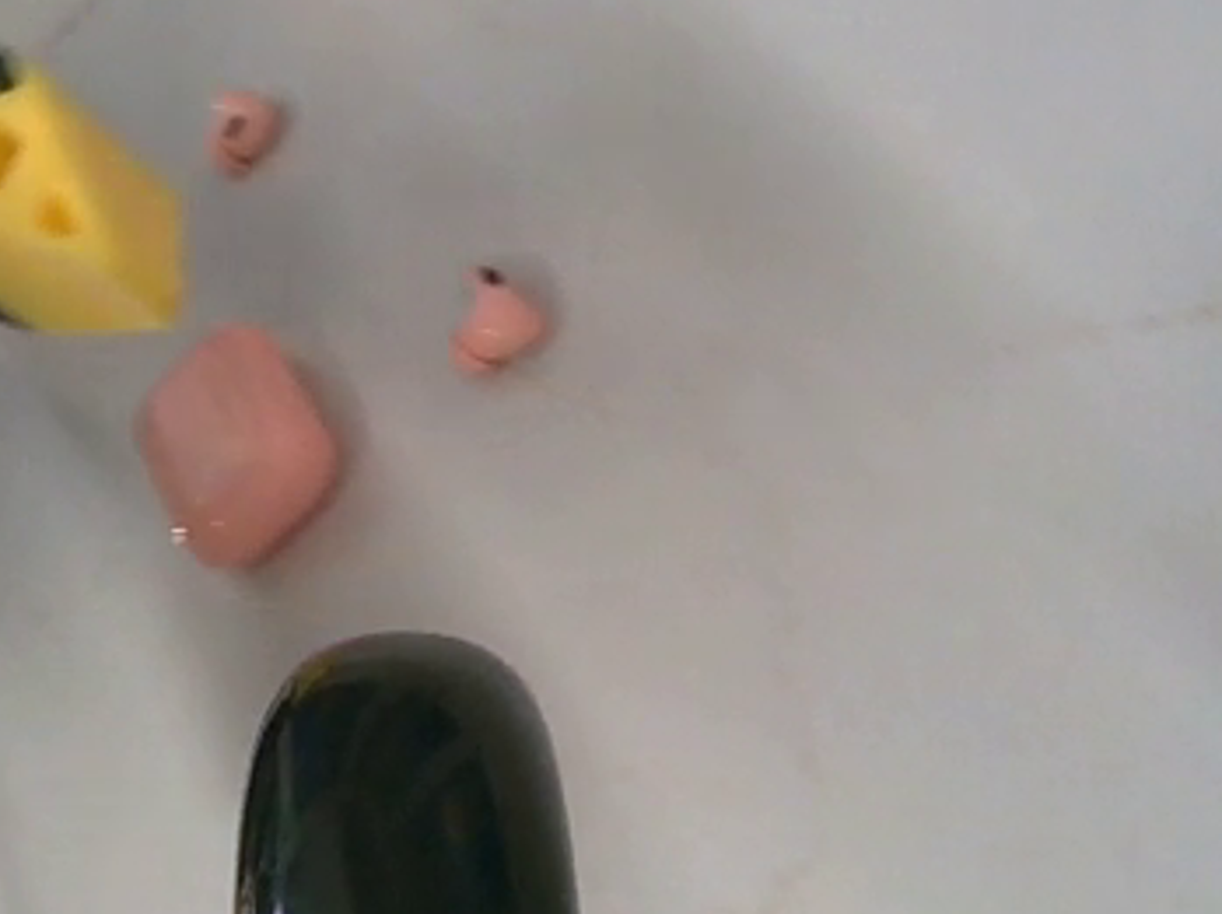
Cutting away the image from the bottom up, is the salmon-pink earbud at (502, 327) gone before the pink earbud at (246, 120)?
Yes.

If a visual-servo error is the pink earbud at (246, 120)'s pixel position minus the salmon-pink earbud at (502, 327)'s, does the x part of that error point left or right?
Left.

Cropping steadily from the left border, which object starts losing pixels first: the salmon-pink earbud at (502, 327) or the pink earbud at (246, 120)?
The pink earbud.

